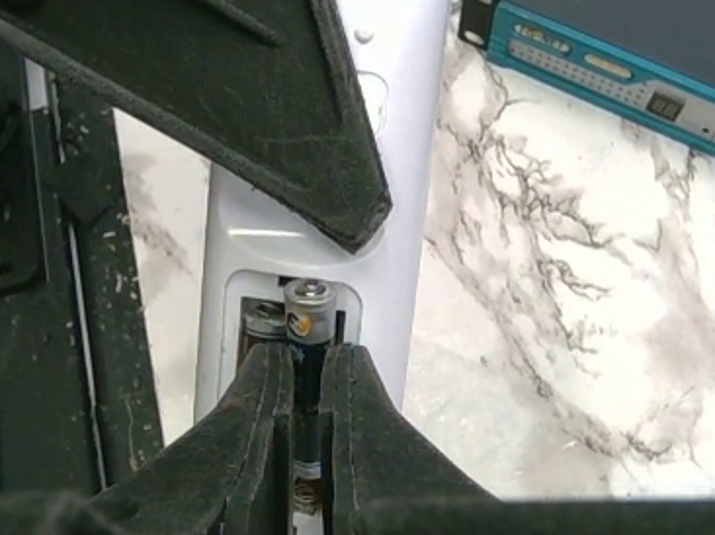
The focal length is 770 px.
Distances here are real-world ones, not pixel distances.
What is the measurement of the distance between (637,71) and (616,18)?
3.1 centimetres

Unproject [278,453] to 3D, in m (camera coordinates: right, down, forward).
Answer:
(-0.009, 0.022, 0.090)

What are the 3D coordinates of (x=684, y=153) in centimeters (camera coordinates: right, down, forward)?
(17.1, -6.0, 40.1)

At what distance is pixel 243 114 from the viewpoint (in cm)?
13.4

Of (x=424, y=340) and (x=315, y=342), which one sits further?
(x=424, y=340)

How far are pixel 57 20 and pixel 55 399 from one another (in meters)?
0.26

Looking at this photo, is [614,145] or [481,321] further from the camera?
[614,145]

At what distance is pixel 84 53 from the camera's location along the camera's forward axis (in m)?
0.13

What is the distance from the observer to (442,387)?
350 millimetres

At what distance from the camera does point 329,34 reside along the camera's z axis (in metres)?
0.13

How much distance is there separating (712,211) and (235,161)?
0.32m

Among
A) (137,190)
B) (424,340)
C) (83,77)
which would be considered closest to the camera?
(83,77)

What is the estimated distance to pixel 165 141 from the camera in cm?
40.8

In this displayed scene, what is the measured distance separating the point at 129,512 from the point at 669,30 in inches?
15.14

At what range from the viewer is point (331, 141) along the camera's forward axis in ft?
0.43

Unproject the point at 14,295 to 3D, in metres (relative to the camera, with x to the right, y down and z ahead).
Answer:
(-0.169, 0.014, 0.374)

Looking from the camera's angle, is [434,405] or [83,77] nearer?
[83,77]

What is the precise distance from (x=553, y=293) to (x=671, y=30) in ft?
0.48

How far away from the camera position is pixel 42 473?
0.34 meters

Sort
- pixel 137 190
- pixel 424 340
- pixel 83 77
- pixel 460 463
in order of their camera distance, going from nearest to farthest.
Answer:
pixel 83 77 → pixel 460 463 → pixel 424 340 → pixel 137 190

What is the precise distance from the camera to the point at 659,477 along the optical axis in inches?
13.02

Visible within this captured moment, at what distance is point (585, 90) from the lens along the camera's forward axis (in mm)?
413

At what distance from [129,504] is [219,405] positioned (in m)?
0.03
